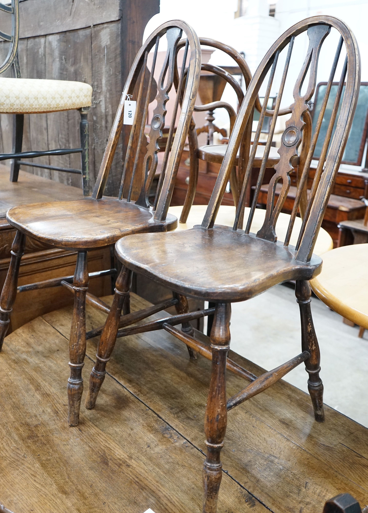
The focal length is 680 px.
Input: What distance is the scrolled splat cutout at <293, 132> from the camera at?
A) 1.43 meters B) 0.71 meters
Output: A)
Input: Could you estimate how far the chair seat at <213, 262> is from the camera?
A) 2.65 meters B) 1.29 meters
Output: B)
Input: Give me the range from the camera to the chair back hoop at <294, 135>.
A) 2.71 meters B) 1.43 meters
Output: B)
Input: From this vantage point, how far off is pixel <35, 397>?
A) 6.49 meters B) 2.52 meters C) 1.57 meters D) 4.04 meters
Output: C)
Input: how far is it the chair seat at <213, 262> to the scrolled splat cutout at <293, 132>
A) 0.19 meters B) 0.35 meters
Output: B)
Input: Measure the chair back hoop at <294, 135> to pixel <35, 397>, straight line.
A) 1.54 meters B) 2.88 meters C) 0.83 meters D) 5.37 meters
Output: C)
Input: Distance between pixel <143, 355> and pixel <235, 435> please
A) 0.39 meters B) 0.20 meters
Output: A)
